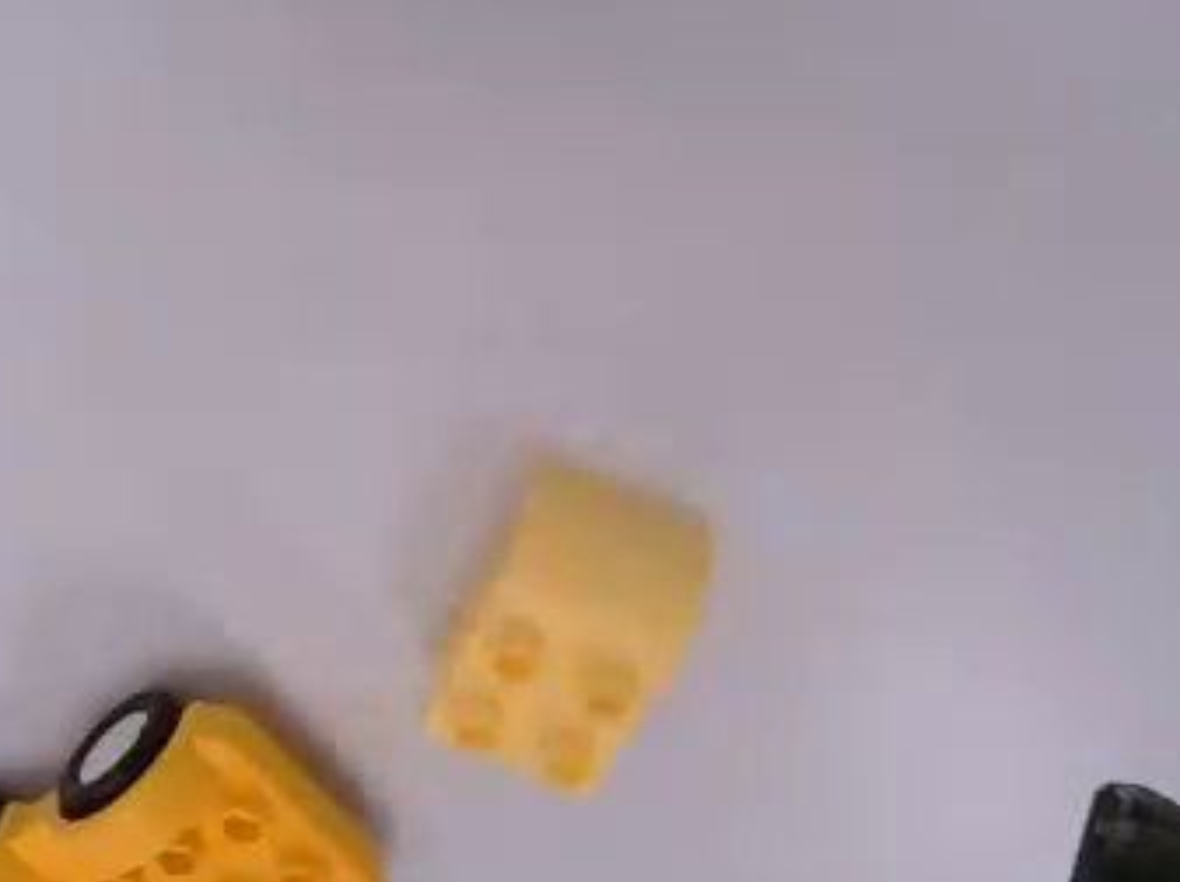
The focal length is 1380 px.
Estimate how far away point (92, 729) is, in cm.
26.6
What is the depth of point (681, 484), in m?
0.23
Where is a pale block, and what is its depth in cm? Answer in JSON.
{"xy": [579, 631], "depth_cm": 22.2}
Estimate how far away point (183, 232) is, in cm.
22.0
